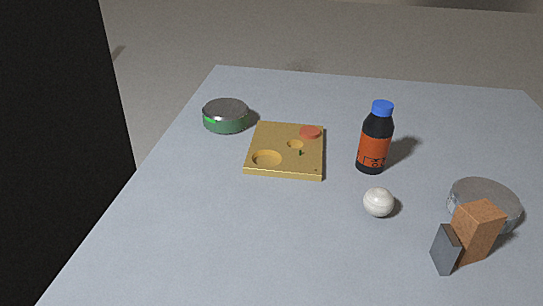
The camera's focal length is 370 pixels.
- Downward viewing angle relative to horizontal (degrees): 35
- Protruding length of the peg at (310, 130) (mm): 8
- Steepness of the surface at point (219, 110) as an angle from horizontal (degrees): 0
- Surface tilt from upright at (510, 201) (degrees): 90
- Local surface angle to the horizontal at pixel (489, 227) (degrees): 90
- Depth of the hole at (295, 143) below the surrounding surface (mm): 11
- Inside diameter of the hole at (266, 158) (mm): 48
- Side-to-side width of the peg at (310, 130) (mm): 35
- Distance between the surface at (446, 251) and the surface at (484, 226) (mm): 47
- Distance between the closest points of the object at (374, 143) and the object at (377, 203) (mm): 64
